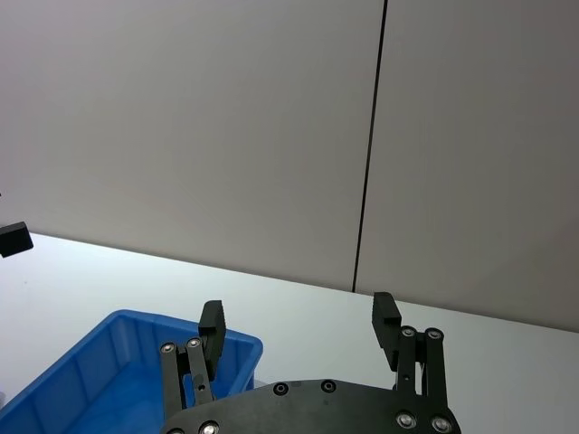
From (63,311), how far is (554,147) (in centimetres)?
67.6

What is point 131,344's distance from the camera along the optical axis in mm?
404

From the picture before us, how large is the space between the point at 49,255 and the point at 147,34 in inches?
16.48

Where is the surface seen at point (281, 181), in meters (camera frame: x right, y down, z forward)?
(-0.009, -0.055, 0.539)

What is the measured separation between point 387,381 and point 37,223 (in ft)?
2.358

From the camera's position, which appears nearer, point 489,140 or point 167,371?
point 167,371

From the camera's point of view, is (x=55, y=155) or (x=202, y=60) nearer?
(x=202, y=60)

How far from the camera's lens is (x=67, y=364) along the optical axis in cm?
33.1

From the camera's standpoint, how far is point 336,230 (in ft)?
1.782

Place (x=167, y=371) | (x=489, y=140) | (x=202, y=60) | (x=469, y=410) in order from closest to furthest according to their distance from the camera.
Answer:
(x=167, y=371)
(x=469, y=410)
(x=489, y=140)
(x=202, y=60)

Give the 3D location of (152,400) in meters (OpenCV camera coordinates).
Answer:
(-0.142, 0.192, 0.370)

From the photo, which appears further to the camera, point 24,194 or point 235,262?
point 24,194

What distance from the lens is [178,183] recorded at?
0.594m

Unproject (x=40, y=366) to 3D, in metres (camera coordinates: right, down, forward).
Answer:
(-0.294, 0.178, 0.419)

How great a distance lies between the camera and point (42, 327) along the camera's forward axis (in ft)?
1.560

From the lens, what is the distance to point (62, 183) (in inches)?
25.90

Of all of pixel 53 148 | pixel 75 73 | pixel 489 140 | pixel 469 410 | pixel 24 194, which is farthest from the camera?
pixel 24 194

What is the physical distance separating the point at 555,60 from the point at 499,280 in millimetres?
283

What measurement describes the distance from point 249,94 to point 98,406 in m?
0.418

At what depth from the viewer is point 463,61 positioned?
413mm

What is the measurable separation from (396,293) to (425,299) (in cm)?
4.3

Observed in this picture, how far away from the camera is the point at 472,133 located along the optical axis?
1.437 feet

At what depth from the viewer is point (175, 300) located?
1.751 ft
